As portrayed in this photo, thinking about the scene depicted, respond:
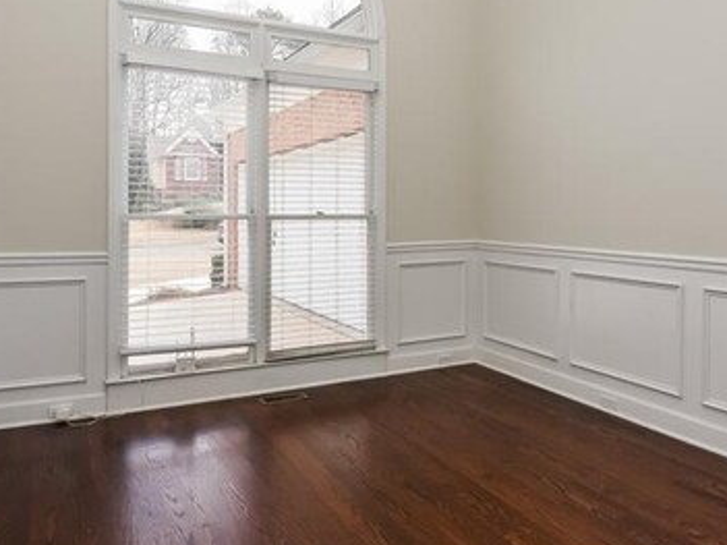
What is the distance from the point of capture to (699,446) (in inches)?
115

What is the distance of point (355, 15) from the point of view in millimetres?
3899

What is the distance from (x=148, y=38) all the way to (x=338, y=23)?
1.21m

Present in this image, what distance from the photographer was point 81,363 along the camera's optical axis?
10.8 ft

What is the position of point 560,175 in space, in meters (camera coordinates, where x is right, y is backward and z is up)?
(1.18, -3.62, 0.59)

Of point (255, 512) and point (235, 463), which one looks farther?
point (235, 463)

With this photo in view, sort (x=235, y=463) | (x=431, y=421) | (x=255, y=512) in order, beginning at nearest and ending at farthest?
(x=255, y=512), (x=235, y=463), (x=431, y=421)

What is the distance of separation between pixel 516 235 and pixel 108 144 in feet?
8.30

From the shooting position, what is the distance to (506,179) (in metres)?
4.06

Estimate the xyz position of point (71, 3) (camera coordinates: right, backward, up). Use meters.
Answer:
(-1.52, -3.09, 1.41)

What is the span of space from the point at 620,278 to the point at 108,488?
8.66ft

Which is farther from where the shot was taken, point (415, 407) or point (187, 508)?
point (415, 407)

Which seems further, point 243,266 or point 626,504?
point 243,266

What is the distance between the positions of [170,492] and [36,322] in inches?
50.7

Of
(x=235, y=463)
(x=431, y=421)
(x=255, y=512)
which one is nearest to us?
(x=255, y=512)

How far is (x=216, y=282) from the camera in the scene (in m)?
3.56

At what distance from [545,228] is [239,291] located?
190cm

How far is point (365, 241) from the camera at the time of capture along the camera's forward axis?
159 inches

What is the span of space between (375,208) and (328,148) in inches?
19.9

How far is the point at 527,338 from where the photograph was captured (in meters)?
3.96

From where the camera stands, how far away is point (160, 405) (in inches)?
137

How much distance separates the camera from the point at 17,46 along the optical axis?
9.82ft

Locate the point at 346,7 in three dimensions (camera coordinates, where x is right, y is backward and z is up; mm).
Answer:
(-108, -3864, 1744)
